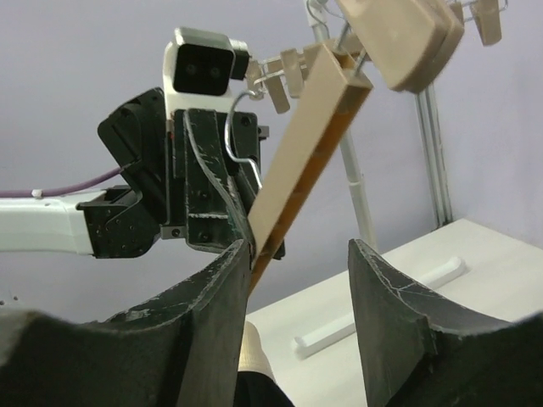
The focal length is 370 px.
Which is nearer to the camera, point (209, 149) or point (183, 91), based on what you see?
point (209, 149)

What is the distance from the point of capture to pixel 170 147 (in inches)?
11.03

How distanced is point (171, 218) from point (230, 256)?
167 mm

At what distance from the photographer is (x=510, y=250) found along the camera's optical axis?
2.308 feet

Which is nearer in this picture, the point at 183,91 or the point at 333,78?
the point at 333,78

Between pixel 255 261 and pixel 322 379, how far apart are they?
17.28 inches

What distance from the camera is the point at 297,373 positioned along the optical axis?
0.598 meters

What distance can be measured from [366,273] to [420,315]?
0.117ft

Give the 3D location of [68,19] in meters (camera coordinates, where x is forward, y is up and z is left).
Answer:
(0.659, 0.317, 0.348)

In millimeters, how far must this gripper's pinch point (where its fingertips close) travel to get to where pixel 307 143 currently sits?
42

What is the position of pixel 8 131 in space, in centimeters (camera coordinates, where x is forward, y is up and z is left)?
(67.7, 12.7, 45.7)

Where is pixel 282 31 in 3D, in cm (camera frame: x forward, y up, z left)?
(74.1, 34.7, -2.3)

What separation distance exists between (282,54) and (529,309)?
55.3 cm

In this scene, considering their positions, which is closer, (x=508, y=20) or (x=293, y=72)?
(x=293, y=72)

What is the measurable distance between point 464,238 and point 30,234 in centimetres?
79.3

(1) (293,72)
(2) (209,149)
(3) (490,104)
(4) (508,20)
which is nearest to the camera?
(2) (209,149)

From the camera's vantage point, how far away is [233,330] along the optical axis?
0.371ft

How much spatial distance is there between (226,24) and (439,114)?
51.7 centimetres

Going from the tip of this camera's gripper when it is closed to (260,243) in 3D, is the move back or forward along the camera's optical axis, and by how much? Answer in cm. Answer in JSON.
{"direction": "forward", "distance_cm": 5.5}

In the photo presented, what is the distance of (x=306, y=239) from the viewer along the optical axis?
865 mm

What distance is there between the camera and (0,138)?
0.677 meters

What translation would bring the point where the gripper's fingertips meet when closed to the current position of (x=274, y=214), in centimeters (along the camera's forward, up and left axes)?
(3.7, 1.2, 0.9)

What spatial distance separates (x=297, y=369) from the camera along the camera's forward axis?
1.986ft

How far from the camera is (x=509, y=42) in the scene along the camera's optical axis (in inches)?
23.71

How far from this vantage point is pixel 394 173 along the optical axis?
0.884 m

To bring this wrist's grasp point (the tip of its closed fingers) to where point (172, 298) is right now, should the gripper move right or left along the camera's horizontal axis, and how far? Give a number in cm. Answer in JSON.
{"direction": "left", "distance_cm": 3.4}

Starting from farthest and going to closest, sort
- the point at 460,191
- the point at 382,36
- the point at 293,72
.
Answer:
the point at 460,191
the point at 293,72
the point at 382,36
